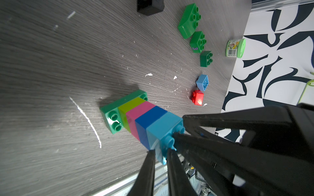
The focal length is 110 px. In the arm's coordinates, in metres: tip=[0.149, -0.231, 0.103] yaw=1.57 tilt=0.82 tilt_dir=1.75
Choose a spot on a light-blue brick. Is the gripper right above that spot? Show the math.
Light-blue brick: pixel (163, 129)
Spot straight below the gripper: (151, 149)
Offset right in the picture: about 0.008 m
Offset up in the picture: about 0.020 m
Picture right, in the arm's axes = (cos(yaw), sin(yaw)) = (cos(1.57), sin(1.57)) = (0.001, 1.000)
Picture up, in the arm's axes = (-sin(yaw), cos(yaw)) = (-1.000, 0.001)
Move = offset right * picture right + offset up * picture up = 0.008 * (0.001, 1.000) + 0.020 * (-1.000, 0.001) = (-0.020, 0.008) m
New position = tip + move = (0.149, -0.231) + (-0.020, 0.008) = (0.129, -0.223) m
Distance to move = sqrt((-0.020)^2 + 0.008^2) = 0.022 m
Lined up (within 0.02 m)? 0.022 >= 0.02, so no
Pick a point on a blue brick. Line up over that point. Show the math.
Blue brick: pixel (202, 83)
Spot straight below the gripper: (151, 149)
Offset right in the picture: about 0.246 m
Offset up in the picture: about 0.005 m
Picture right, in the arm's axes = (cos(yaw), sin(yaw)) = (cos(1.57), sin(1.57)) = (0.001, 1.000)
Picture up, in the arm's axes = (-sin(yaw), cos(yaw)) = (-1.000, 0.001)
Move = offset right * picture right + offset up * picture up = 0.246 * (0.001, 1.000) + 0.005 * (-1.000, 0.001) = (-0.005, 0.246) m
New position = tip + move = (0.149, -0.231) + (-0.005, 0.246) = (0.144, 0.015) m
Distance to move = sqrt((-0.005)^2 + 0.246^2) = 0.246 m
Lined up already (within 0.02 m)? 0.246 >= 0.02, so no
